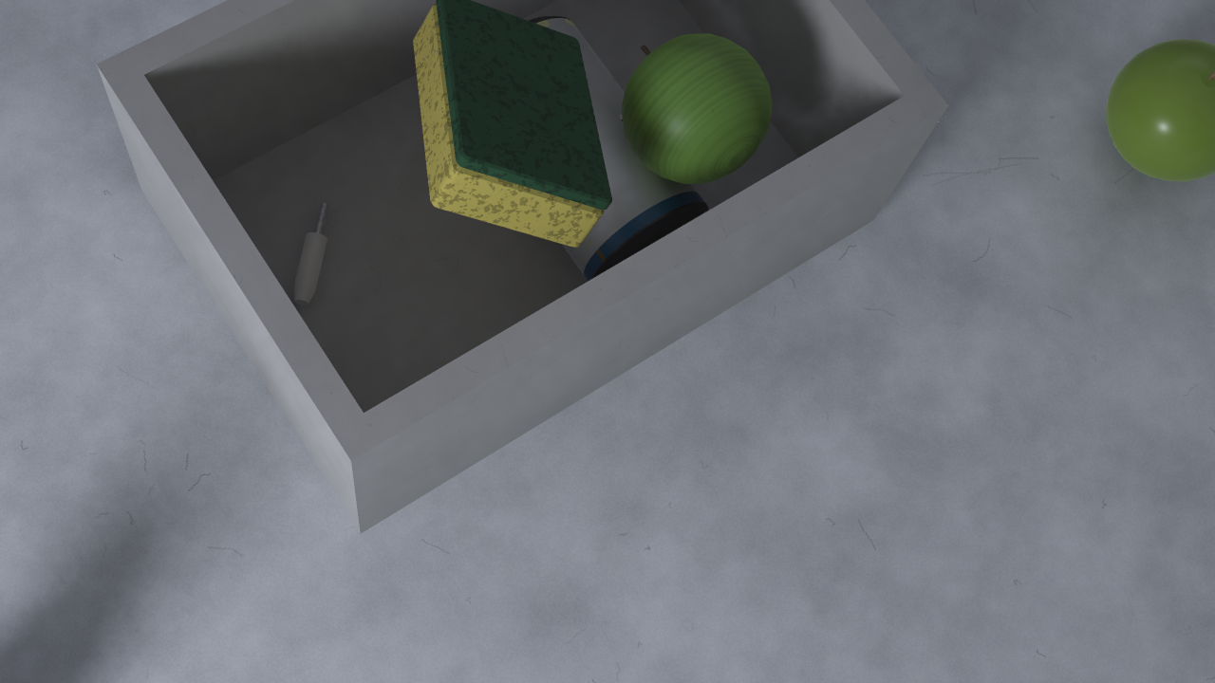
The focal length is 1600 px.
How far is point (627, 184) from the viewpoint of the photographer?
72.1cm

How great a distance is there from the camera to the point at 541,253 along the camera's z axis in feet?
2.548

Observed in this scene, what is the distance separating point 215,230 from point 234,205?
5.28 inches

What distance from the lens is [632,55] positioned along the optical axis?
0.821 meters

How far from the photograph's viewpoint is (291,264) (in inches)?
29.91

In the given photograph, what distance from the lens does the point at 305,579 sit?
2.336 ft

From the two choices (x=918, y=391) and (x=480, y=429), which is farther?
(x=918, y=391)

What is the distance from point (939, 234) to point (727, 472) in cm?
17.0

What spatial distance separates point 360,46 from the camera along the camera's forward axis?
74.4cm

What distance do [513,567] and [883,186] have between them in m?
0.249

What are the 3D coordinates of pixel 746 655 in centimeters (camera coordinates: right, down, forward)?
(6.3, 14.2, 72.3)

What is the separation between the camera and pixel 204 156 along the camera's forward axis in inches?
29.34

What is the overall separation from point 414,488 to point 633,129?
18.5 centimetres

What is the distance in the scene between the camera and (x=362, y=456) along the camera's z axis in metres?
0.614

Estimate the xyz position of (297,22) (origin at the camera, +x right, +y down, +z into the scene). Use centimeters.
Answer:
(-13.4, -13.9, 69.3)

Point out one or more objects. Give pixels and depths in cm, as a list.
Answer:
- sponge (509, 122): 64.9 cm

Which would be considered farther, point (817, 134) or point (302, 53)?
point (817, 134)

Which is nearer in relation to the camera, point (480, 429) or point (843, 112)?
point (480, 429)
